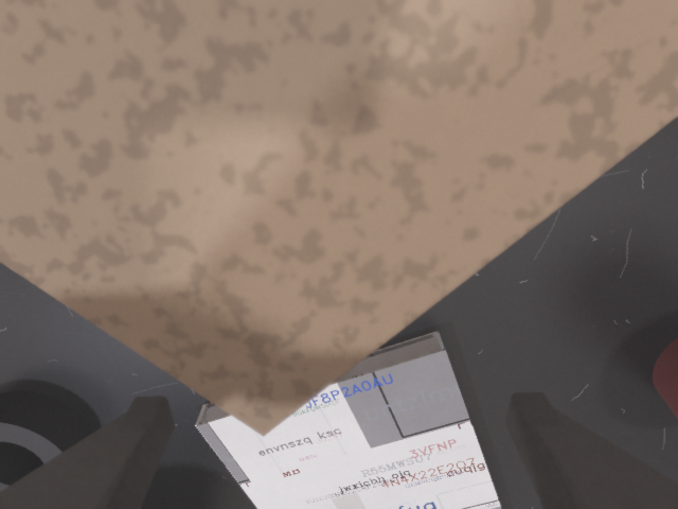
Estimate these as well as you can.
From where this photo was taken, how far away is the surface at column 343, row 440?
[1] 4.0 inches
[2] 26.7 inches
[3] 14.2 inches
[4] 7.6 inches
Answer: [4] 7.6 inches
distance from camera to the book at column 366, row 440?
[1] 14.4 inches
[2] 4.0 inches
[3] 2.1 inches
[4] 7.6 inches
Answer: [4] 7.6 inches
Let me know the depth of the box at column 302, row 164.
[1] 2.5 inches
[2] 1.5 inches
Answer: [1] 2.5 inches
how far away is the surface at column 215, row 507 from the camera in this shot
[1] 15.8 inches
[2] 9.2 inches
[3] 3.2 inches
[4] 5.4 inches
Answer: [2] 9.2 inches
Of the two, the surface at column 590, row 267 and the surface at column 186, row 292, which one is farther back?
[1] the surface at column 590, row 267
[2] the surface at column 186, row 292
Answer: [1] the surface at column 590, row 267
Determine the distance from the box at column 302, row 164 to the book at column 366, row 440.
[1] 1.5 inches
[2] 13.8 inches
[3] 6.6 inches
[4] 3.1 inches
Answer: [3] 6.6 inches
